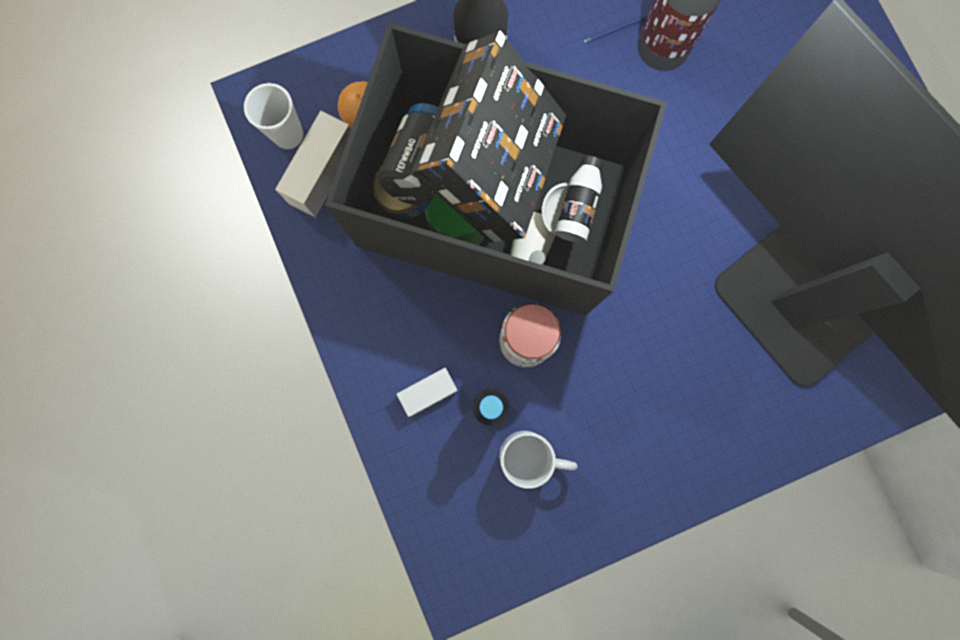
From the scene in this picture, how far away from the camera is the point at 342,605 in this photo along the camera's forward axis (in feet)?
5.477

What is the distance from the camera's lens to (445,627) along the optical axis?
980 millimetres

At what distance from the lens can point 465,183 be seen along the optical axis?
779 millimetres

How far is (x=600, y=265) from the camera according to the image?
3.243 ft

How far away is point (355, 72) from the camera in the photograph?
109.4cm

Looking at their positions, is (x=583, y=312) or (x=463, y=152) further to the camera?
(x=583, y=312)

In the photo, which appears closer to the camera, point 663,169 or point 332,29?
point 663,169

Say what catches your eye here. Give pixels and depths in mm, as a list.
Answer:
- block (315, 165): 999 mm
- bottle (490, 407): 881 mm

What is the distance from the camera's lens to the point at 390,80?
936mm

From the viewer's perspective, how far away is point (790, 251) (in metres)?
1.044

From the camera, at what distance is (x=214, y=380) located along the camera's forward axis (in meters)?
1.744

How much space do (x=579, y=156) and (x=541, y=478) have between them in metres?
0.513

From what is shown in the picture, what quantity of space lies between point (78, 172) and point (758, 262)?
5.768 feet

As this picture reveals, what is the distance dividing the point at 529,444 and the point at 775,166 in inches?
20.39

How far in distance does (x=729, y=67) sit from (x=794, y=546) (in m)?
1.223

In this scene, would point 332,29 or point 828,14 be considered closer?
point 828,14

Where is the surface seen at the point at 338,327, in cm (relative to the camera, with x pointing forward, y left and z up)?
(103.9, 22.3, -1.2)

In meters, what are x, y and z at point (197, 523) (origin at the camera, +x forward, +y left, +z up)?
(1.696, 0.726, -0.523)
